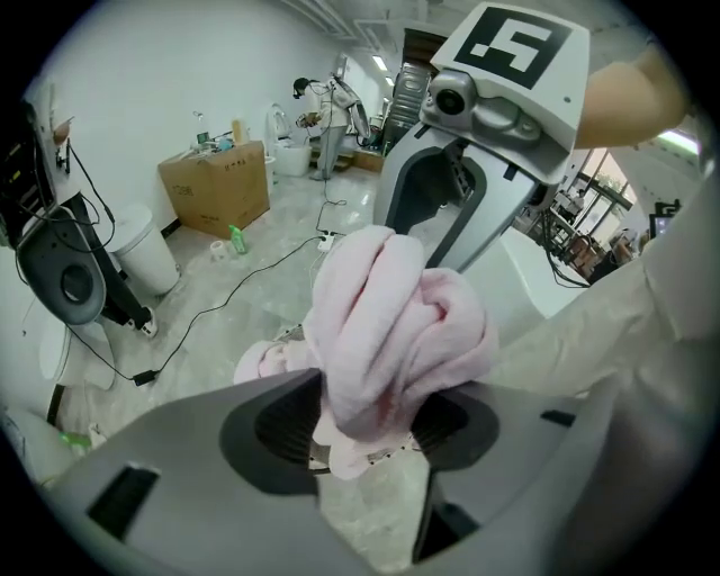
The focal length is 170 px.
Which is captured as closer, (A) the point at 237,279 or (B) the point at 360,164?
(A) the point at 237,279

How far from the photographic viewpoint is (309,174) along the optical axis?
7.192 ft

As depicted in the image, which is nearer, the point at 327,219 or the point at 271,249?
the point at 271,249

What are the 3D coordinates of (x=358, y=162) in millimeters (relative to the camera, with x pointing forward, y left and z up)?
(2649, 16, 2231)

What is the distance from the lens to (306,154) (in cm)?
199.3

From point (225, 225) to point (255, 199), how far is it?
1.177 feet

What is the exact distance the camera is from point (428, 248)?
5.061 ft

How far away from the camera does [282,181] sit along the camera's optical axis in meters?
1.93

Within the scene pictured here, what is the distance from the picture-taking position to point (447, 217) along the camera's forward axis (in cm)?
210.1

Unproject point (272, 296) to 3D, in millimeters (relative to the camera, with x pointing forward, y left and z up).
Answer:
(945, 513, -57)

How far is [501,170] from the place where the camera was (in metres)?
0.07

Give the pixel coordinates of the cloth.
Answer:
(383,325)

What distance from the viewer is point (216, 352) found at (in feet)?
2.28

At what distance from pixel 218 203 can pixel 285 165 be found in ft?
5.09

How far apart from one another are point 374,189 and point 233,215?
5.838 ft

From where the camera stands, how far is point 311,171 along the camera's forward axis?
2284mm

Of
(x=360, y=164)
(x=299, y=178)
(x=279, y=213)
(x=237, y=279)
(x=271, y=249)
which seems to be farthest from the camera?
(x=360, y=164)

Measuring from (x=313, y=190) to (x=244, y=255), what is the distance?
4.088ft
